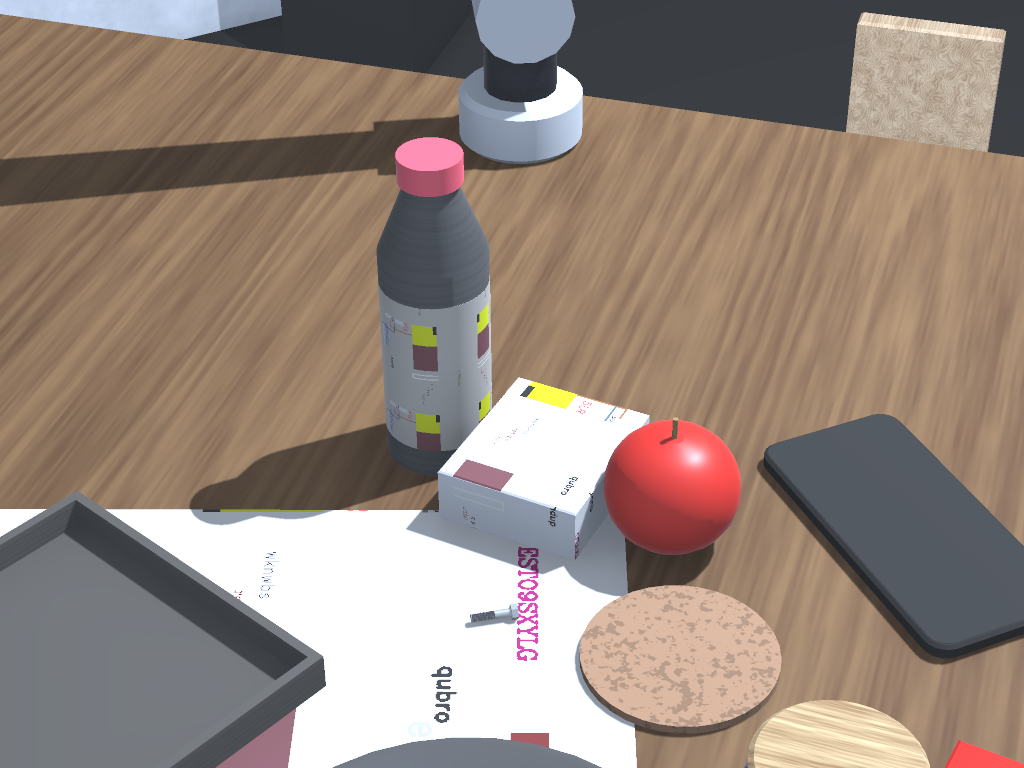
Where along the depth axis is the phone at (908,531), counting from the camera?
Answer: 900 mm.
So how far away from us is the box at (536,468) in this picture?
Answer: 907 mm.
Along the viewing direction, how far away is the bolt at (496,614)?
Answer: 863 mm.
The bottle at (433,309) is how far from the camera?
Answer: 891 mm.
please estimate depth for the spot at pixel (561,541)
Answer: 893 mm.
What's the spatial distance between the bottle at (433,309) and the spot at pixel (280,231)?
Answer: 260 mm.
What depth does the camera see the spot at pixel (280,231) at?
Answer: 1127 mm.
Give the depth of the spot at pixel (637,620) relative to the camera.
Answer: 860 mm.
